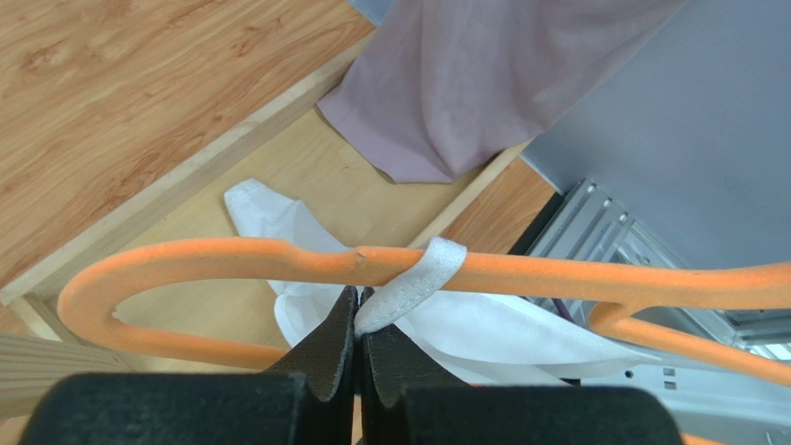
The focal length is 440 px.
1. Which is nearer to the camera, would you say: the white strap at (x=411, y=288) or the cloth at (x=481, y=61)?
white strap
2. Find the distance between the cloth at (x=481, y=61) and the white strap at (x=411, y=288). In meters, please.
0.385
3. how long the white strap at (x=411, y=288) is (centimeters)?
3.1
